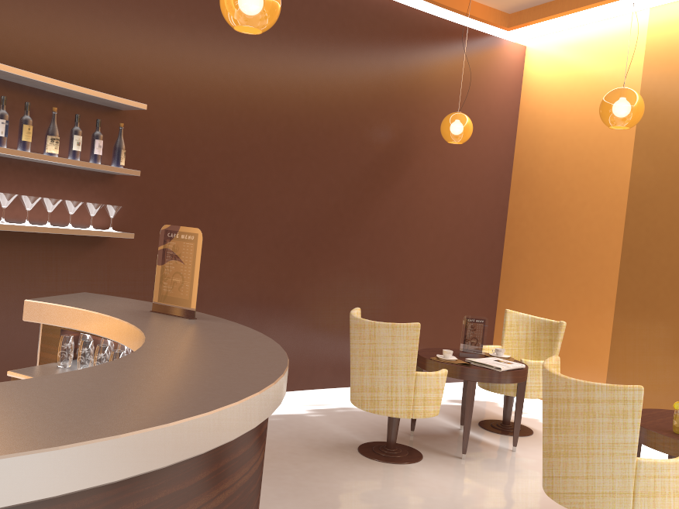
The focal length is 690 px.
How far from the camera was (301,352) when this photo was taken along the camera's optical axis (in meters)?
6.21

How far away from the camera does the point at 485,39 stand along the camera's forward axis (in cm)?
715

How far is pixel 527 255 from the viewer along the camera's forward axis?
23.6ft

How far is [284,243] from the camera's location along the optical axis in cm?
598

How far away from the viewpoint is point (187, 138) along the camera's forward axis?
5214mm

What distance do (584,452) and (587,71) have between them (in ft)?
15.1

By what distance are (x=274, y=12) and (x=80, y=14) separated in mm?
1789

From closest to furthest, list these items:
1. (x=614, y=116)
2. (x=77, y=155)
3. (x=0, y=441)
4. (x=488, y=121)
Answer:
(x=0, y=441) < (x=77, y=155) < (x=614, y=116) < (x=488, y=121)

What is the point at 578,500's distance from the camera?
326cm

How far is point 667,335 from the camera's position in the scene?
575cm

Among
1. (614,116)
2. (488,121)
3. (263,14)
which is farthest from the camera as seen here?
(488,121)

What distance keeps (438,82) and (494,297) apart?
2.39 meters

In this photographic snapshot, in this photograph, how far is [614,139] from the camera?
6.36 m

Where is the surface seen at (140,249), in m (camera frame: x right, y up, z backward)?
(-1.44, 0.03, -5.00)

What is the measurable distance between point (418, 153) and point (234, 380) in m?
5.10

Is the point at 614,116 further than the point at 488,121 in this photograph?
No

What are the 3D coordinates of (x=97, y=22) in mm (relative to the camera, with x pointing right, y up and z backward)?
(-1587, 1525, -4537)

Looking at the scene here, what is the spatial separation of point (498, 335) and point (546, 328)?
136 cm

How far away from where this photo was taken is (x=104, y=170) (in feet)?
14.5

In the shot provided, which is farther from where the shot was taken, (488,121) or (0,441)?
(488,121)

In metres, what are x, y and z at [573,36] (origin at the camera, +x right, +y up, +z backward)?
(2.36, 2.20, -6.89)

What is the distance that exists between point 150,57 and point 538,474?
13.3 ft
